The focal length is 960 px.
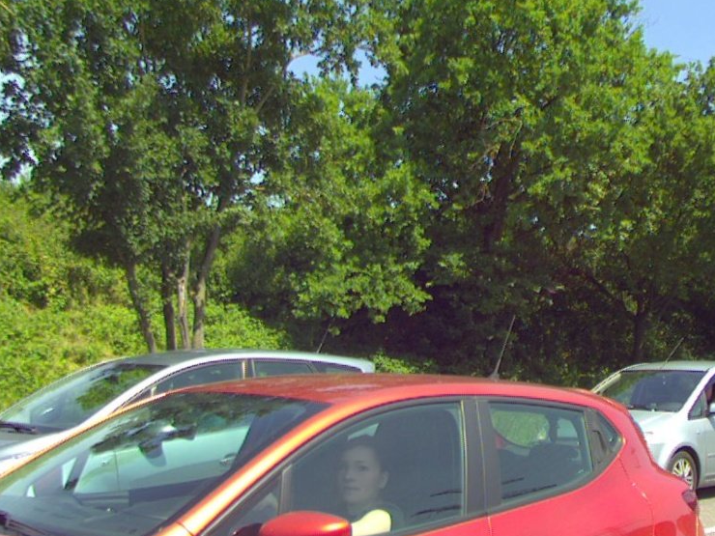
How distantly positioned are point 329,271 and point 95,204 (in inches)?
514

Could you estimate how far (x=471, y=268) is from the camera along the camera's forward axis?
27.3 m

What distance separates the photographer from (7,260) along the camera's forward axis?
22.4 metres

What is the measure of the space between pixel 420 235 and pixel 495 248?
254cm

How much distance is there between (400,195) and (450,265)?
2291mm

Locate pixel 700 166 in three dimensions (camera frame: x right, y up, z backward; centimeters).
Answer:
(924, 261, -2630)

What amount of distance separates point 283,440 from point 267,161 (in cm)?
1176

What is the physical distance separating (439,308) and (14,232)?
47.6 ft

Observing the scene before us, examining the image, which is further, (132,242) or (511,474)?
(132,242)

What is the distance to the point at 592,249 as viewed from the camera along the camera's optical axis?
1372 inches

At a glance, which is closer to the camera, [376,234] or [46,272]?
[46,272]

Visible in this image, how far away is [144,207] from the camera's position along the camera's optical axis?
1208cm

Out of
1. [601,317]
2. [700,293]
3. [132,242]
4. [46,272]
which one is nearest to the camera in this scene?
[132,242]

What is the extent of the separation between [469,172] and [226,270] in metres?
7.31

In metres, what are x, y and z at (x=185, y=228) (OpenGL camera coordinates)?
(-2.23, 0.48, -12.50)

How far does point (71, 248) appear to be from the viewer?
12522 mm

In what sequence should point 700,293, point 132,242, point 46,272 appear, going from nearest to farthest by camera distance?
point 132,242 → point 46,272 → point 700,293

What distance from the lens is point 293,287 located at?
2602cm

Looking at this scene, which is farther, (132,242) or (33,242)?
(33,242)

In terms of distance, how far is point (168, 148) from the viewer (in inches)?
488

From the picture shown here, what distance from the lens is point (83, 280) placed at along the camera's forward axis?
24204 mm

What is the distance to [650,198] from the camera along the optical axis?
32460mm

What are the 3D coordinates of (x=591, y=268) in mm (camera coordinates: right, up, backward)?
(8705, -25, -35882)
